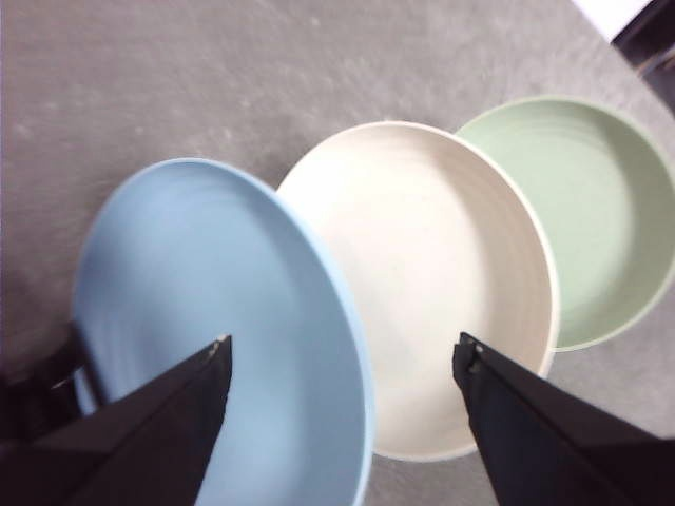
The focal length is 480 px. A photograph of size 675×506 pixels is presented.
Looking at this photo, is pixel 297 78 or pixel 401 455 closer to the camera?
pixel 401 455

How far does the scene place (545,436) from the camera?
87mm

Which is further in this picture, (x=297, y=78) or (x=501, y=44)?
(x=501, y=44)

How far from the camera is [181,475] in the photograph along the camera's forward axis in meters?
0.100

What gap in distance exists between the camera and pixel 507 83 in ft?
2.178

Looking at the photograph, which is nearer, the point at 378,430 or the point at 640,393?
the point at 378,430

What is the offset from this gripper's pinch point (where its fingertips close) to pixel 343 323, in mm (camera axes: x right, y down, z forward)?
(-1, 1, 60)

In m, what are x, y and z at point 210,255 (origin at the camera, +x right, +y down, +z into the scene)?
(-0.072, 0.001, 0.255)

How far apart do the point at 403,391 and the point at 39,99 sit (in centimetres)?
37.0

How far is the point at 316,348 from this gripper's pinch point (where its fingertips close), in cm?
8.7

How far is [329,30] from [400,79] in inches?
4.08

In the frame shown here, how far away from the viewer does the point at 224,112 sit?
45.8cm

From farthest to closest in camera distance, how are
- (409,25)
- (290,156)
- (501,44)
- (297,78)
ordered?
(501,44) > (409,25) > (297,78) > (290,156)

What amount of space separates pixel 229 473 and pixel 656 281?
12.11 inches

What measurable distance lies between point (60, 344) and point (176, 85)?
0.260m

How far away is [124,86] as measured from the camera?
16.98 inches

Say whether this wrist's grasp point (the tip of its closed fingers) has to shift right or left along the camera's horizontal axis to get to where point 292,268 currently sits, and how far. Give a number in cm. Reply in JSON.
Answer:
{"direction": "left", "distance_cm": 2.5}

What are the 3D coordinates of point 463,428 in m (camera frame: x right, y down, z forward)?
(0.067, 0.099, 0.271)

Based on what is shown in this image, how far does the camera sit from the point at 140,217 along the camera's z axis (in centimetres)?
26.1

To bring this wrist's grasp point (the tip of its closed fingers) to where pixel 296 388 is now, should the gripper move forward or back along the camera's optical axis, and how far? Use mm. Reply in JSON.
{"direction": "forward", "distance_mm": 95}

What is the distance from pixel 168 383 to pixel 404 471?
295mm

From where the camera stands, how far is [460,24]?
2.285 ft

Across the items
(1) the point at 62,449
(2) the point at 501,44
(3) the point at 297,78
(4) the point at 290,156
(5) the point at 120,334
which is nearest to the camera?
(1) the point at 62,449

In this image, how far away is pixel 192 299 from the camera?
0.861 feet

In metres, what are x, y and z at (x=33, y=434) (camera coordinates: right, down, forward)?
(-0.171, 0.100, 0.263)

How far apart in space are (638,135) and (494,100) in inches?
11.78

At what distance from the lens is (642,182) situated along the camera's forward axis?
1.180 ft
